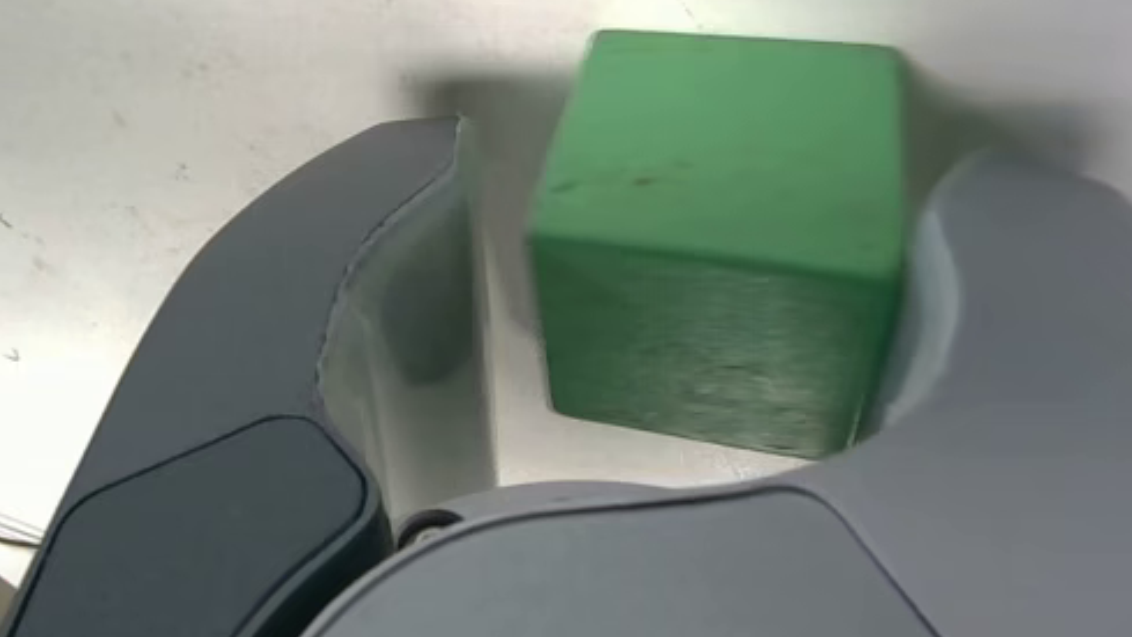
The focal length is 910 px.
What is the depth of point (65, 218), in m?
0.206
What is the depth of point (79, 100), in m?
0.173
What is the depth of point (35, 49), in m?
0.166
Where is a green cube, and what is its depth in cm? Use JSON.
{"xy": [728, 235], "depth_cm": 9.5}
